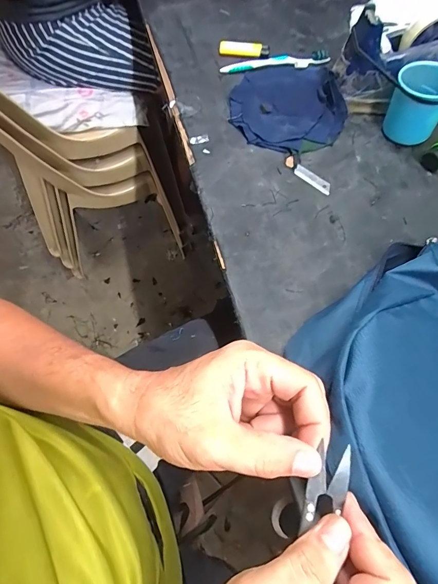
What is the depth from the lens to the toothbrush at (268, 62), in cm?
57.5
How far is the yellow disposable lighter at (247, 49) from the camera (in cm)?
58.7
